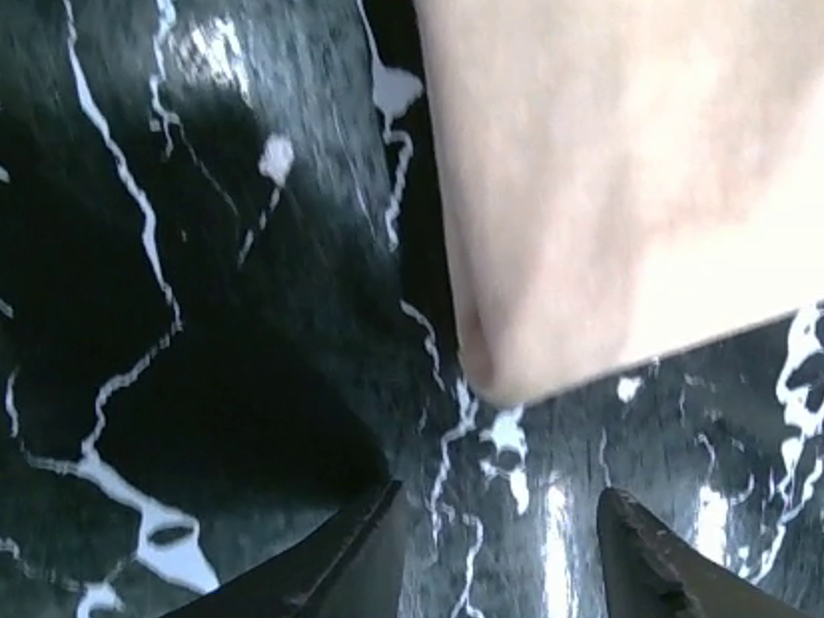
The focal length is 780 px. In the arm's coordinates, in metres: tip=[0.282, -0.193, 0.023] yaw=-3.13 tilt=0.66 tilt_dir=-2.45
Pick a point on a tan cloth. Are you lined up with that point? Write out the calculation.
Tan cloth: pixel (711, 128)
Going straight down, the gripper lands at: (465, 475)
Error right in the picture ≈ 0.036 m
Error up in the picture ≈ 0.069 m
Picture right, in the arm's axes = (cos(yaw), sin(yaw)) = (cos(-3.13), sin(-3.13)) = (-1.000, -0.012)
Picture up, in the arm's axes = (-sin(yaw), cos(yaw)) = (0.012, -1.000)
Move = error right × picture right + error up × picture up = 0.036 × (-1.000, -0.012) + 0.069 × (0.012, -1.000) = (-0.035, -0.069) m
Goal = tip + move = (0.282, -0.193) + (-0.035, -0.069) = (0.247, -0.262) m
Distance to move = √((-0.035)² + (-0.069)²) = 0.077 m
Lined up (within 0.02 m)? 0.077 ≥ 0.02, so no
